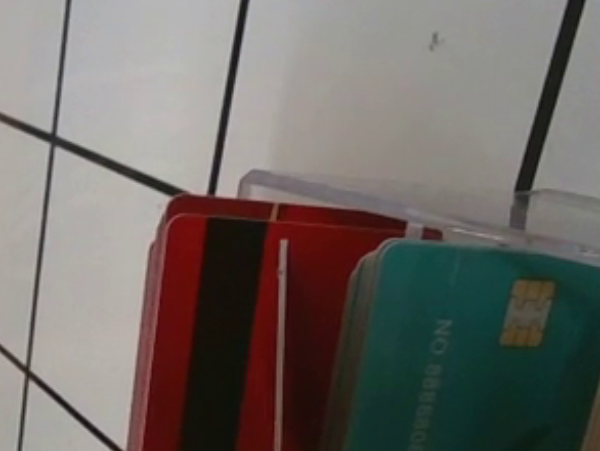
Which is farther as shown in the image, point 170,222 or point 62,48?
point 62,48

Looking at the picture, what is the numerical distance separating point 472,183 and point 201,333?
77mm

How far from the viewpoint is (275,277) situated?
5.43 inches

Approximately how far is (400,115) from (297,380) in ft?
0.27

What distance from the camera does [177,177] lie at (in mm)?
259

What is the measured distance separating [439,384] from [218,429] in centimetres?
4.1

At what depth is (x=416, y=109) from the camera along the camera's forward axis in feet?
0.64

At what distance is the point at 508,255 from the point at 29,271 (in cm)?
25.4

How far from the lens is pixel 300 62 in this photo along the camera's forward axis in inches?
8.70

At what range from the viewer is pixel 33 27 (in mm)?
323

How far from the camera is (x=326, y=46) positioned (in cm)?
21.4

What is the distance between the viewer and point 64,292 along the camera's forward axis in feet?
1.02

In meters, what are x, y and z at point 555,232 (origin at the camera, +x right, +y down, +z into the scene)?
(0.051, 0.002, 0.166)

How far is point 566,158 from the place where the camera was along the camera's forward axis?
16.8 centimetres

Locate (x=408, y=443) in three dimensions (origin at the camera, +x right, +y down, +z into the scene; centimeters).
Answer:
(1.7, 3.4, 12.3)

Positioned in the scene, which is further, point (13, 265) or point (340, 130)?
point (13, 265)

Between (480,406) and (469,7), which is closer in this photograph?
(480,406)

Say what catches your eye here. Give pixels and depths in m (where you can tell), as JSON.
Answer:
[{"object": "red card", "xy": [203, 408], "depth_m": 0.138}, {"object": "teal card", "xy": [469, 431], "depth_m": 0.127}, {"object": "thin card", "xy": [277, 408]}]
